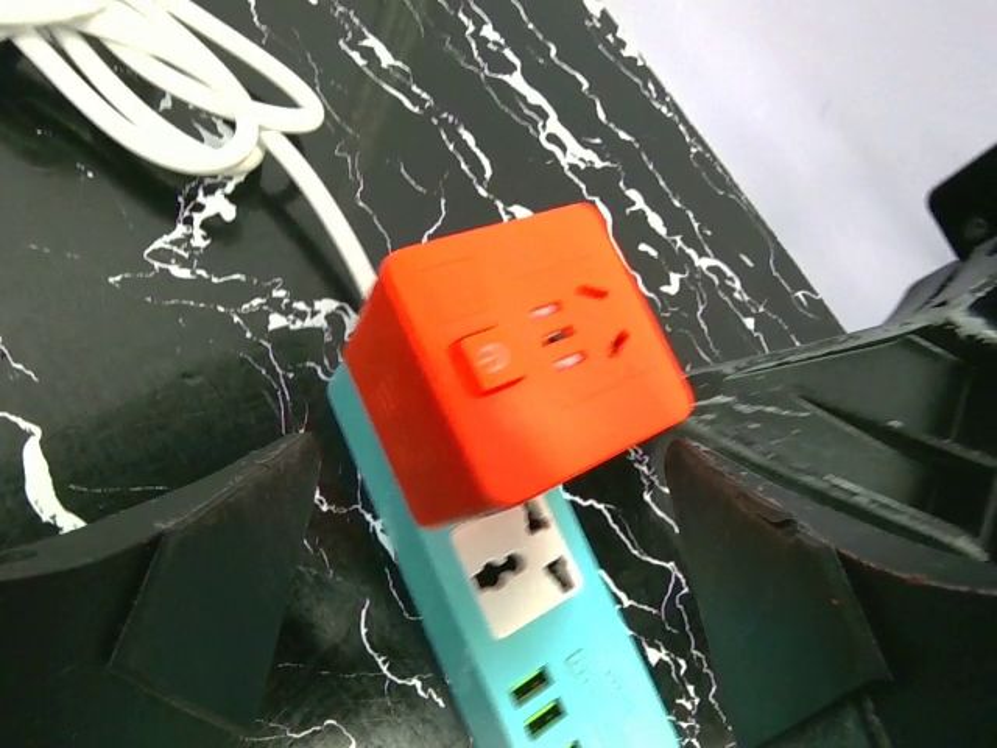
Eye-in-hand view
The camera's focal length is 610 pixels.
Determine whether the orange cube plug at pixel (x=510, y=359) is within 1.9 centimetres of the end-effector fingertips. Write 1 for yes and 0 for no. 0
